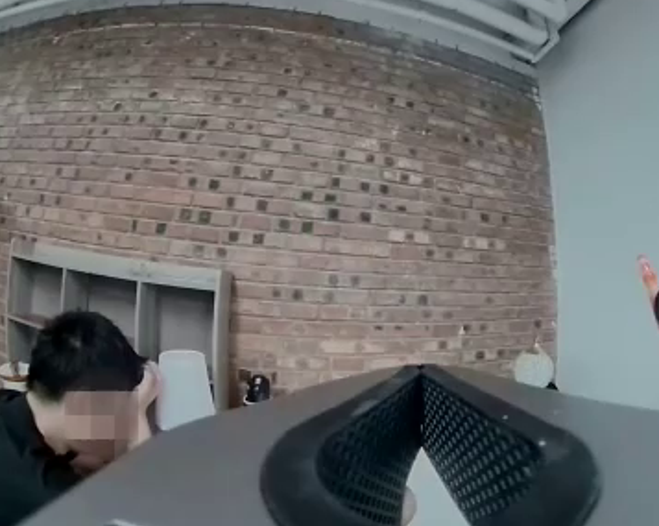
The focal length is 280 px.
Prompt: Distance from the surface at (x=479, y=318) to the surface at (x=613, y=209)?
Response: about 0.748 meters

Prompt: What is the depth value of the surface at (x=593, y=120)?
Response: about 0.783 meters

Prompt: Guess how far the surface at (x=479, y=318) is from the lens.
Response: about 1.000 meters

Prompt: quick check: the surface at (x=563, y=248) or the surface at (x=613, y=209) closer to cam?
Response: the surface at (x=613, y=209)

Prompt: How far off is the surface at (x=403, y=102) from whoever took this picture?
Response: about 1.049 meters

Prompt: depth from camera for the surface at (x=599, y=288)
Response: about 0.805 meters

Prompt: what is distance of the surface at (x=331, y=87) to the camera
Response: about 1.040 meters

